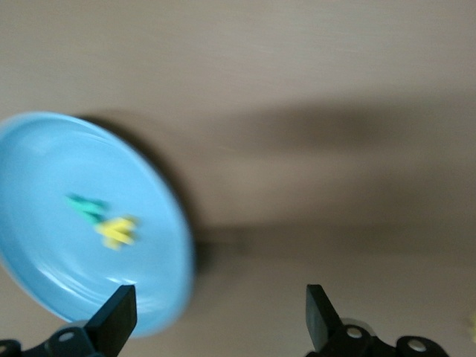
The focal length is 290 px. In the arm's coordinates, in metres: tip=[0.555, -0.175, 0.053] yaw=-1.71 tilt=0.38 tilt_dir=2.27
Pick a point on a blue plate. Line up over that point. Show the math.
Blue plate: at (56, 156)
Where the gripper would land: (247, 235)
Gap right in the image ≈ -0.156 m
Gap up in the image ≈ 0.055 m
Image right, in the arm's axes = (cos(yaw), sin(yaw)) = (cos(-1.71), sin(-1.71)) = (-0.139, -0.990)
Image up, in the arm's axes = (-sin(yaw), cos(yaw)) = (0.990, -0.139)
Move = gap right × image right + gap up × image up = -0.156 × (-0.139, -0.990) + 0.055 × (0.990, -0.139) = (0.076, 0.147) m
Goal = tip + move = (0.555, -0.175) + (0.076, 0.147) = (0.631, -0.028) m
Length of the move = √(0.076² + 0.147²) = 0.165 m
Lined up before the move (within 0.02 m)? 0.165 ≥ 0.02, so no
